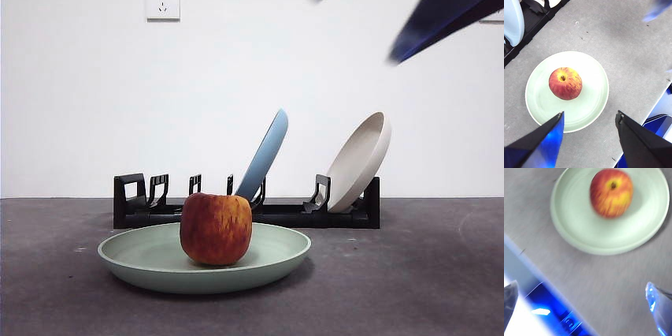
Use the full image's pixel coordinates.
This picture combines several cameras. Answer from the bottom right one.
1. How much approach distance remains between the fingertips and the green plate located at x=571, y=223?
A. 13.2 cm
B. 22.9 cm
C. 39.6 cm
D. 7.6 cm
B
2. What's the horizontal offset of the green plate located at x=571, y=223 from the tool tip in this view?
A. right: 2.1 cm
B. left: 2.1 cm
B
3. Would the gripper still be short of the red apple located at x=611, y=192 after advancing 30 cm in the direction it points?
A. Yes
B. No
B
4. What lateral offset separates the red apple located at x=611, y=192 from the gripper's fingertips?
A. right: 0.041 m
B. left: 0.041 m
A
